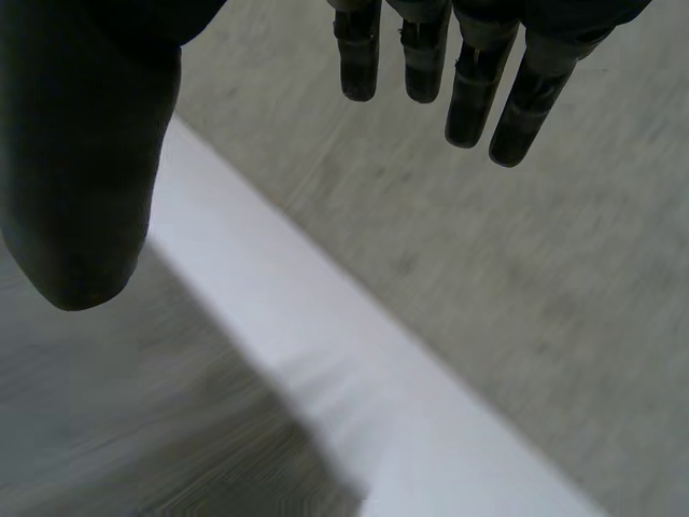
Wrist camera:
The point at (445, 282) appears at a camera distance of 22.5 inches.
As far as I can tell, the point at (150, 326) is 14.6 inches from the camera.
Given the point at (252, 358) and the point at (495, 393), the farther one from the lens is the point at (495, 393).
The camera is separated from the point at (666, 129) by 18.1 inches.
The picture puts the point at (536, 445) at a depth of 20.7 inches.
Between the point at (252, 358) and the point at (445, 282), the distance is 11.3 inches.
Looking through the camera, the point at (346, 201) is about 24.8 inches away.
